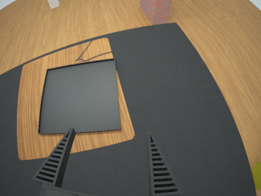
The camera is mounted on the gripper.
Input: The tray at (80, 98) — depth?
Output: 41.5cm
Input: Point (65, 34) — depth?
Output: 161.5cm
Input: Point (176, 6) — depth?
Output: 183.2cm
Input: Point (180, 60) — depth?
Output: 46.9cm
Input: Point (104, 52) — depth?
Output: 48.9cm
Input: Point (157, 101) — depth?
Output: 41.0cm
